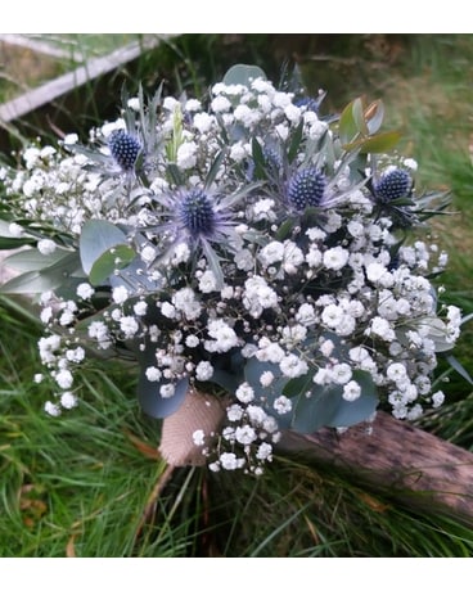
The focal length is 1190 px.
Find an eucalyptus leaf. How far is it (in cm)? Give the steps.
Location: (98, 240)
Edge pixels: (81, 261), (112, 224)
Size in pixels = √((112 − 81)² + (261 − 224)²) = 48 px
True size ≈ 4.2 cm
Depth = focal length × true size / size in pixels = 1190 × 4.2 / 48 = 104.1 cm
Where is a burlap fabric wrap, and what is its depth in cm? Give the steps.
Location: (187, 425)
Edge pixels: (170, 464), (211, 396)
Size in pixels = √((211 − 170)² + (464 − 396)²) = 79 px
True size ≈ 7.9 cm
Depth = focal length × true size / size in pixels = 1190 × 7.9 / 79 = 119.0 cm
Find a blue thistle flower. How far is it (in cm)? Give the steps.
Location: (197, 213)
Edge pixels: (192, 189), (203, 235)
Size in pixels = √((203 − 192)² + (235 − 189)²) = 47 px
True size ≈ 4.0 cm
Depth = focal length × true size / size in pixels = 1190 × 4.0 / 47 = 101.3 cm
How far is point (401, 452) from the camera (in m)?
1.206
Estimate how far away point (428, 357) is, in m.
1.072
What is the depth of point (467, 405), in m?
1.351
